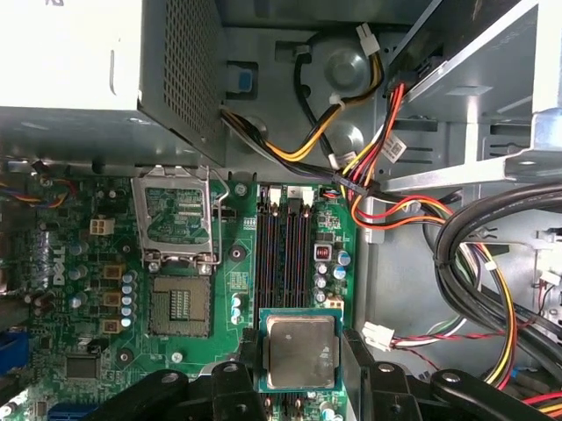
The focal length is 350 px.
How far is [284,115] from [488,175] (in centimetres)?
16.0

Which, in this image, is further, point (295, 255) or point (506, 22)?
point (295, 255)

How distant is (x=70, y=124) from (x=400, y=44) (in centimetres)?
18.9

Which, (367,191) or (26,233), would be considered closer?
(367,191)

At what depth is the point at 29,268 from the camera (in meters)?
0.233

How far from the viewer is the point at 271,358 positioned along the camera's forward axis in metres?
0.155

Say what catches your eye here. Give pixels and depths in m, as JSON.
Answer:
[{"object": "grey power supply", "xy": [79, 61], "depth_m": 0.092}, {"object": "green motherboard", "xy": [105, 263], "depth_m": 0.231}, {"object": "open socket", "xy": [183, 307], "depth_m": 0.235}, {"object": "cpu", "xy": [301, 352], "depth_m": 0.155}]

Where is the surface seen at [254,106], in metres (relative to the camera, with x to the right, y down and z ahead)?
(-0.019, -0.076, 0.243)

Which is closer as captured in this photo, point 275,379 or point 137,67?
point 137,67

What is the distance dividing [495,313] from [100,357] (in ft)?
0.830

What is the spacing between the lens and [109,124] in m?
0.112

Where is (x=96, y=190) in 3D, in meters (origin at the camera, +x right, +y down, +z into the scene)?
(-0.124, -0.016, 0.231)

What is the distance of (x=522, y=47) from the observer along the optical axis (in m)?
0.128

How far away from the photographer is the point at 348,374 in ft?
0.437

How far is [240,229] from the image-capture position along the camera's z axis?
23.5 cm

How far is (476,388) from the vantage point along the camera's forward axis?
0.098 m

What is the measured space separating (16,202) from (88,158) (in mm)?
61

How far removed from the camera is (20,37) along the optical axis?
9.2cm
